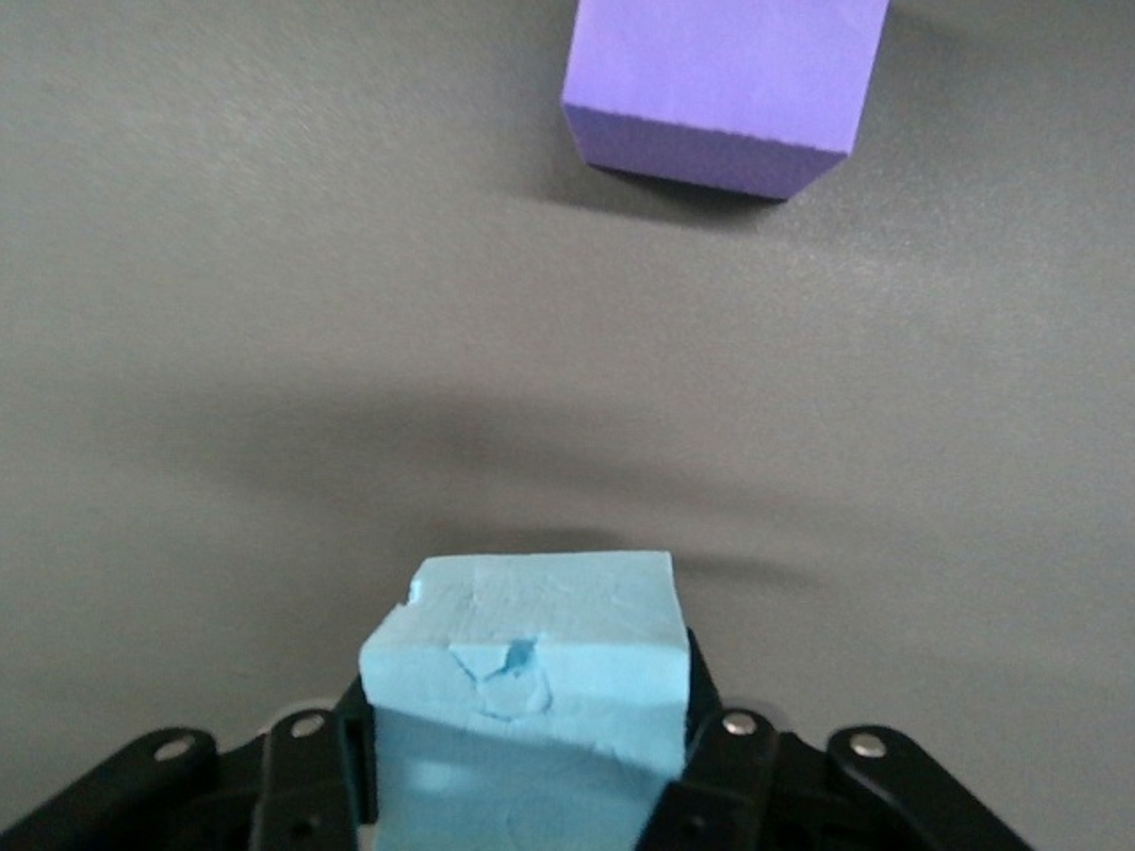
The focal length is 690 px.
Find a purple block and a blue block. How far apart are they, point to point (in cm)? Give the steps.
Purple block: pixel (726, 84), depth ≈ 14.3 cm
Blue block: pixel (527, 683), depth ≈ 12.9 cm
Difference in the image plane ≈ 12.7 cm
Depth difference = 14.3 - 12.9 = 1.4 cm
Total distance = √(difference in the image plane² + depth difference²) = √(12.7² + 1.4²) = 12.8 cm
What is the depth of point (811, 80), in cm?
14.1
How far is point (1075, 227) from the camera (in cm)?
19.4
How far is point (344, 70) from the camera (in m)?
0.21
